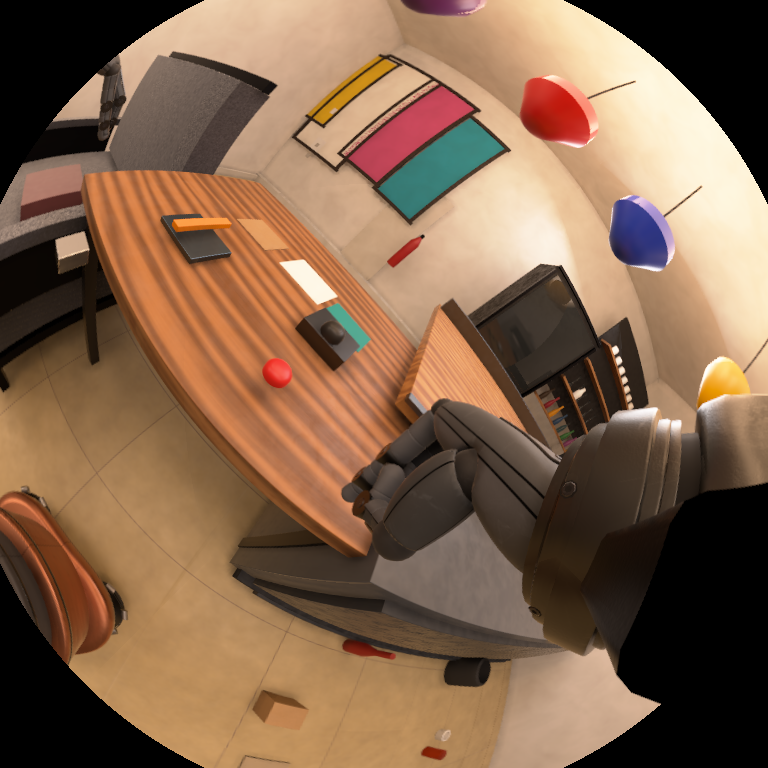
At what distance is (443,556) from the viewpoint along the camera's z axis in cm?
43.7

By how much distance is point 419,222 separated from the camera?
2.622 meters

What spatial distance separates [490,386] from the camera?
139.8 centimetres

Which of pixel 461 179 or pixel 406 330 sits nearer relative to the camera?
pixel 461 179

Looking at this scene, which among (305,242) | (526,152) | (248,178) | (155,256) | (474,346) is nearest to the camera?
(155,256)

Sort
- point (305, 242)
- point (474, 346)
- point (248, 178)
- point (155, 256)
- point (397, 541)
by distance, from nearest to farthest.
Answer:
point (397, 541) → point (155, 256) → point (305, 242) → point (474, 346) → point (248, 178)

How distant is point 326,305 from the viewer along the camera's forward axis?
0.677 metres

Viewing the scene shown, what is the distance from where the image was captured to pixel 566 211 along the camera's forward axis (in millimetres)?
2026

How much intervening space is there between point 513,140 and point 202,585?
4.479m

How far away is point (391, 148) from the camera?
2167 mm

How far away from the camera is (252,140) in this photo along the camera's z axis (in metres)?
1.919

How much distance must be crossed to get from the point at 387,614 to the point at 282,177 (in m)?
4.392

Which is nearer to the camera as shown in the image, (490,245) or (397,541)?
(397,541)

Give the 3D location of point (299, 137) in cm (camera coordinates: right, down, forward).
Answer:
(-118.1, -344.5, 223.5)

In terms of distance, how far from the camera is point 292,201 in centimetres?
282.4

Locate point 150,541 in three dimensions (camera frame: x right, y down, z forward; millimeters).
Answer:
(-858, 579, 523)

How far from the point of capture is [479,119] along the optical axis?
173.2 centimetres

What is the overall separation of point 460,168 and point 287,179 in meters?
2.380

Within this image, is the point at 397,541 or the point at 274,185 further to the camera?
the point at 274,185

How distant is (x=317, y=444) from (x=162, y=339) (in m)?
0.310

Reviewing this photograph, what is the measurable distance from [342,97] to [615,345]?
481.0 cm

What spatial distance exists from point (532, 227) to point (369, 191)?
2052mm

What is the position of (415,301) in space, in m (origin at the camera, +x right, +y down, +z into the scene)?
(0.404, -1.059, 3.147)
